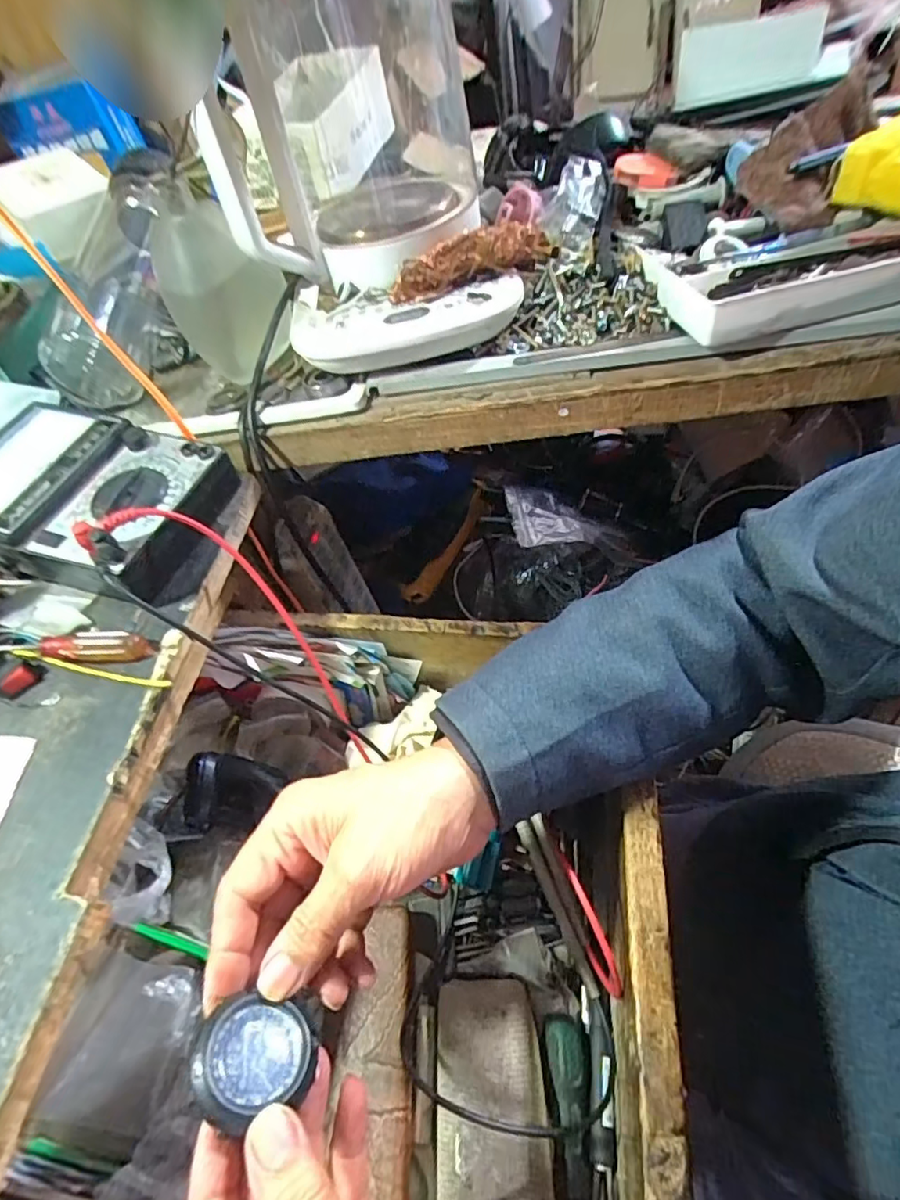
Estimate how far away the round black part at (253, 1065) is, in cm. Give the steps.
Endpoints: (242, 993), (241, 1138)
True span ≈ 5.8 cm
Span in the image = √((242 − 241)² + (1138 − 993)²) = 145 px
Focal length ≈ 590 px
Depth = focal length × true span ÷ span in the image = 590 × 5.8 ÷ 145 = 23.6 cm
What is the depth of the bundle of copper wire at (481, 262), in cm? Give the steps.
Endpoints: (391, 291), (549, 241)
True span ≈ 11.9 cm
Span in the image = √((549 − 391)² + (291 − 241)²) = 166 px
Depth = focal length × true span ÷ span in the image = 590 × 11.9 ÷ 166 = 42.3 cm
